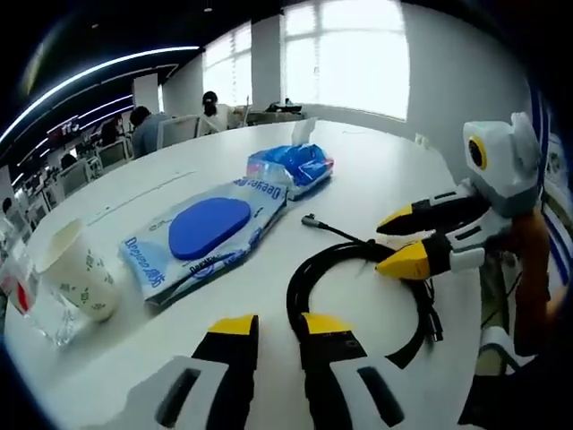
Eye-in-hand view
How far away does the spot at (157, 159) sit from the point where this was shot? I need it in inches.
About 23.5 inches

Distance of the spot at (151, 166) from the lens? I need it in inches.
About 20.4 inches

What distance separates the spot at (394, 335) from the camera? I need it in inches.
About 4.4 inches

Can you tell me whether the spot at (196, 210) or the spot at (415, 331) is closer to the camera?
The spot at (415, 331)

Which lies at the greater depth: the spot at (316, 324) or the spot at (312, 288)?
The spot at (312, 288)

